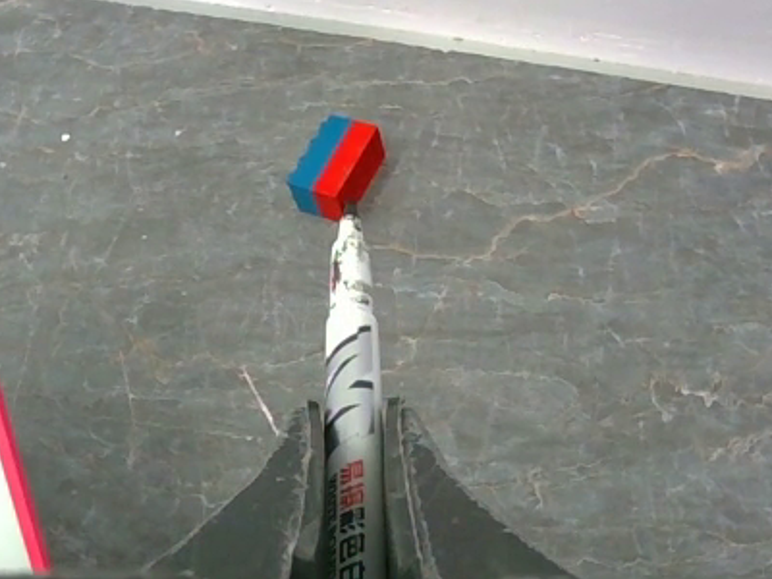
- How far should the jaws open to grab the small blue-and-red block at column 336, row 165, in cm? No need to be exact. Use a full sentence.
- The small blue-and-red block at column 336, row 165 measures 5cm across.
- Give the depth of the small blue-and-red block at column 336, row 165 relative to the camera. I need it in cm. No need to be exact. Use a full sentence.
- The small blue-and-red block at column 336, row 165 has a depth from the camera of 56cm.
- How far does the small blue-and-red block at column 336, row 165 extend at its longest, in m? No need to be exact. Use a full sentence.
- In real life, the small blue-and-red block at column 336, row 165 is about 0.07m long.
